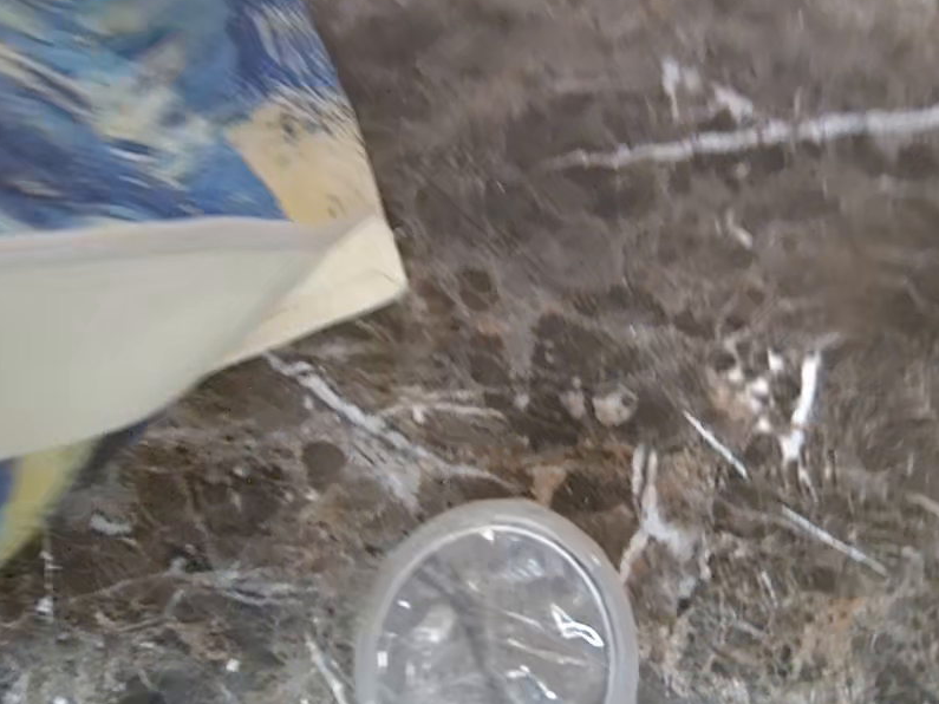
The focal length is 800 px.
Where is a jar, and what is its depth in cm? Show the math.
Position in the image: (495, 669)
Edges: (352, 684), (638, 649)
Span in pixels = sqrt((638 - 352)^2 + (684 - 649)^2) = 288 px
Actual span: about 8.0 cm
Distance = focal length * actual span / span in pixels = 800 * 8.0 / 288 = 22.2 cm
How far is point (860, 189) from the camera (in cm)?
32.1
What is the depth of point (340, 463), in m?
0.298
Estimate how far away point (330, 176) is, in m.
0.316
